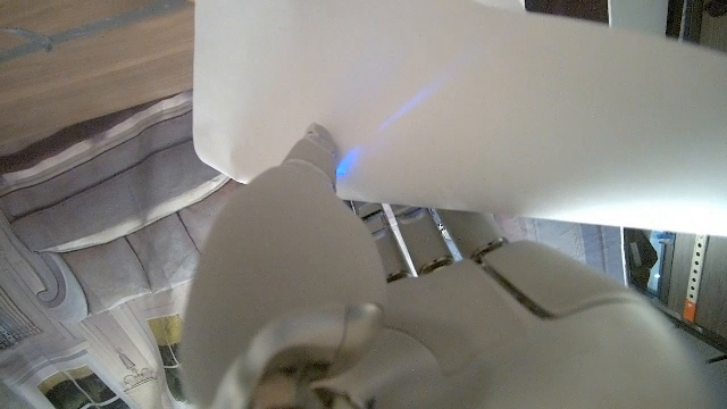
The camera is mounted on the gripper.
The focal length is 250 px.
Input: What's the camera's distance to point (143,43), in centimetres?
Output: 31.6 cm.
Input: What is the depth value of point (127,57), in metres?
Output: 0.334 m.
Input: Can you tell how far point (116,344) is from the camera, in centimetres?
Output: 70.2 cm.
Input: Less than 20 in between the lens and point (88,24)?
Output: Yes.
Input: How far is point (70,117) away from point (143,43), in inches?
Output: 13.0 in.
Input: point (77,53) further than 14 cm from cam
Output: Yes.
